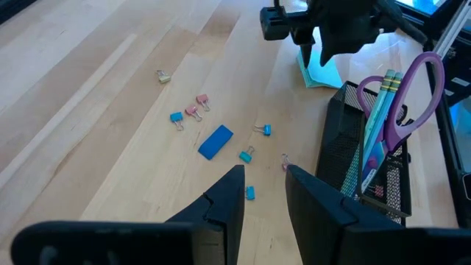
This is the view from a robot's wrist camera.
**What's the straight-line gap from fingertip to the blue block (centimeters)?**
Around 20.2 cm to the blue block.

